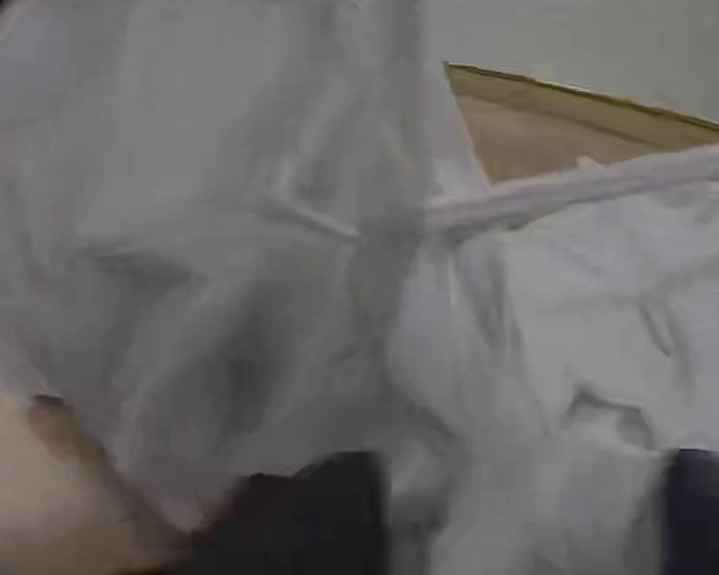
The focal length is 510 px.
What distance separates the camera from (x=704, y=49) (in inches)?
14.41

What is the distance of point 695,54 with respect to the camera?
0.376 m

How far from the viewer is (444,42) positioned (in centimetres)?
62.0

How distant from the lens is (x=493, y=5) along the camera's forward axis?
0.535 meters

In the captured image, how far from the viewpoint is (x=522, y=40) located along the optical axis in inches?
20.76

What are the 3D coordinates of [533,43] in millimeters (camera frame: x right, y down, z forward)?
(186, -282, 518)

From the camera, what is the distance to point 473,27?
572mm

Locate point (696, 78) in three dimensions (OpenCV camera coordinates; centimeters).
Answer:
(31.5, -20.4, 38.7)

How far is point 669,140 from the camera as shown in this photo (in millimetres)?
382

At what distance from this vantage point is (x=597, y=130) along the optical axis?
1.365 ft

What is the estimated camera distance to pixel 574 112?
0.454m
